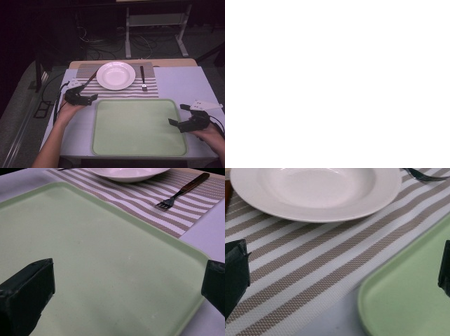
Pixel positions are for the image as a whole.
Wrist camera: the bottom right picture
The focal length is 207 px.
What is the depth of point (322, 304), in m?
0.18
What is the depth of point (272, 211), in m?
0.20
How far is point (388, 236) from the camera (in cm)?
23.5
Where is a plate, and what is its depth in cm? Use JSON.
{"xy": [314, 174], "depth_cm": 30.6}
